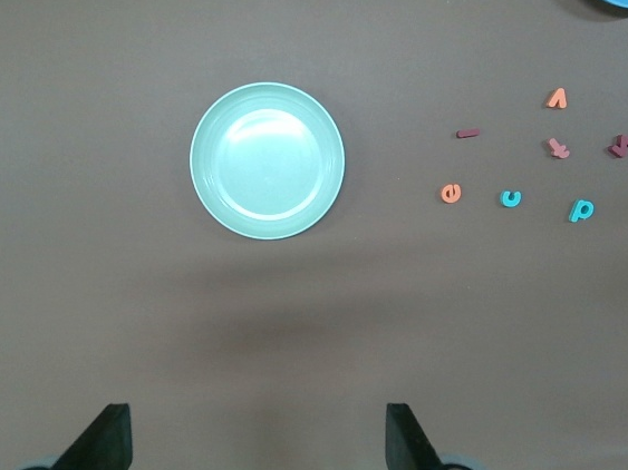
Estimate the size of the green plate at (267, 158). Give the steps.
Actual size ≈ 19.8 cm
Edge pixels: (267, 82), (267, 238)
Size in the image = 238 − 82 = 156 px
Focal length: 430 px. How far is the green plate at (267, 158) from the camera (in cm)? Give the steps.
Distance from the camera = focal length × actual size / size in the image = 430 × 19.8 / 156 = 54.6 cm
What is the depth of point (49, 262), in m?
0.606
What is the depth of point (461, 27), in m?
0.541
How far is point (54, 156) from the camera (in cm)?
57.6
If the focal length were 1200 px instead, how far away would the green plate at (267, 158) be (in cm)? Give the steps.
Distance from the camera = focal length × actual size / size in the image = 1200 × 19.8 / 156 = 152.3 cm
